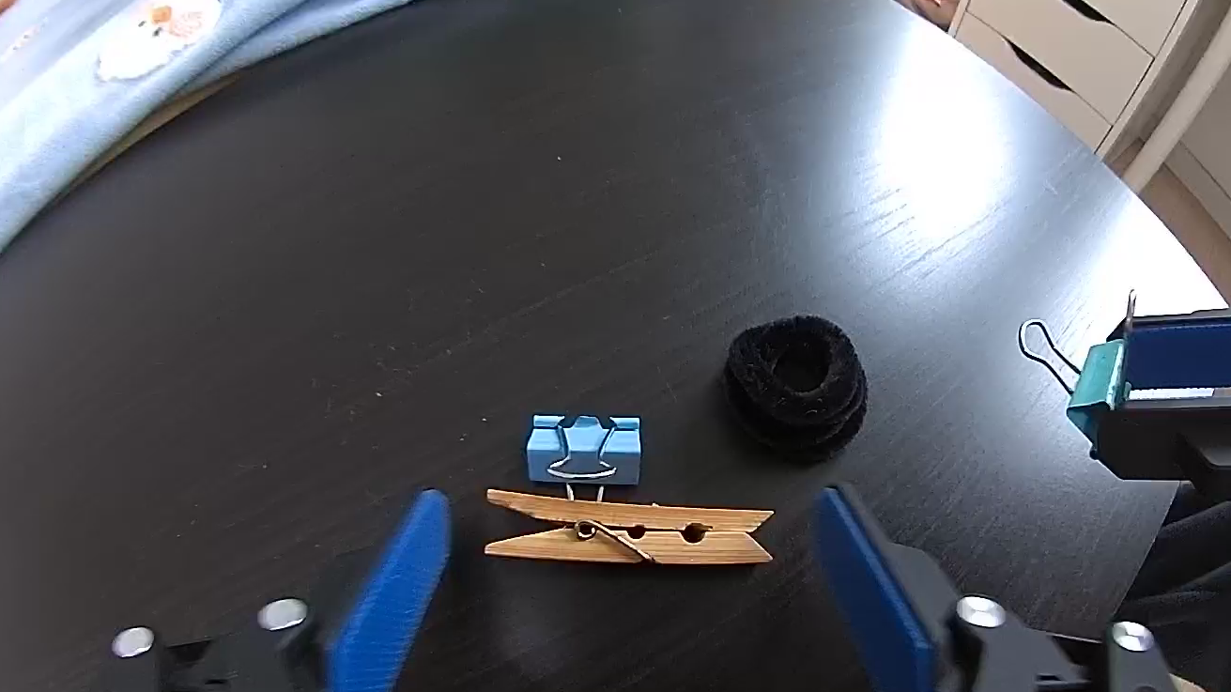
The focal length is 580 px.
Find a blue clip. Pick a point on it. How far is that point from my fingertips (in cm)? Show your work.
Where the fingertips would meet: at (631, 499), depth: about 13.1 cm
Blue clip: at (586, 451), depth: about 12.6 cm
Forward = object depth - fingertip depth = 12.6 - 13.1 = -0.5 cm
Right of the fingertips: about -1.0 cm
Down from the fingertips: about -1.2 cm
Distance = sqrt(forward^2 + right^2 + down^2) = sqrt((-0.5)^2 + (-1.0)^2 + (-1.2)^2) = 1.6 cm
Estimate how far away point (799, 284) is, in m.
0.16
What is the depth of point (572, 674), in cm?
11.0
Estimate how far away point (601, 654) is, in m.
0.11
